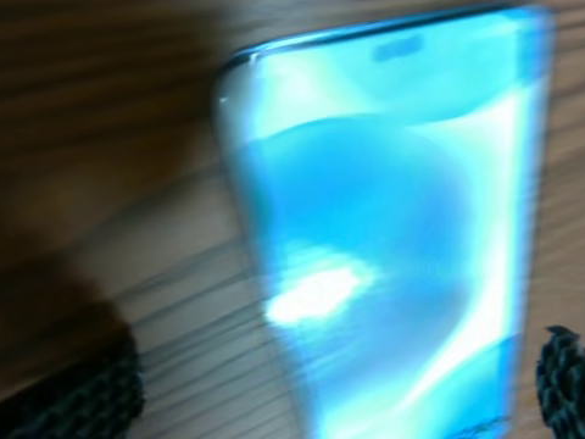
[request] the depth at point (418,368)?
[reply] The depth is 12.6 cm.
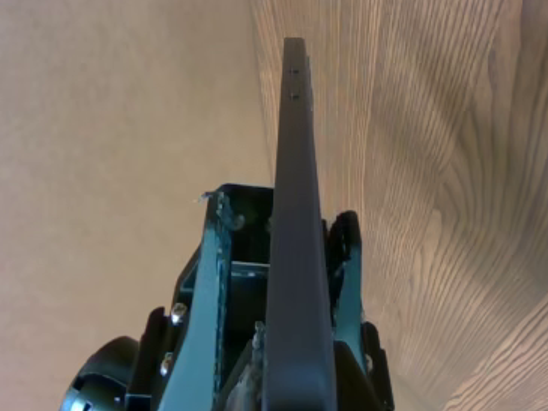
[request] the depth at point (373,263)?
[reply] The depth is 63.1 cm.
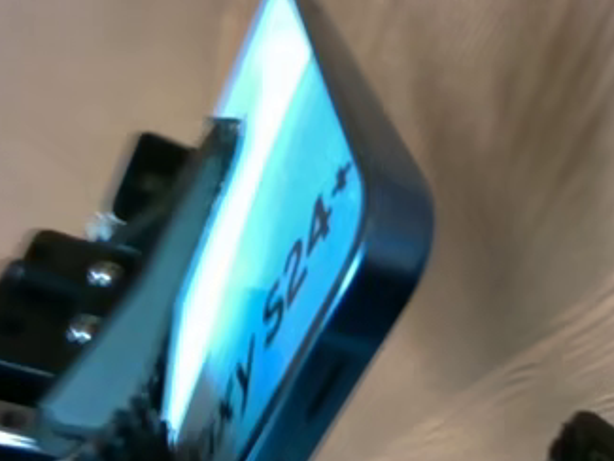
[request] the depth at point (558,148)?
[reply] The depth is 31.4 cm.
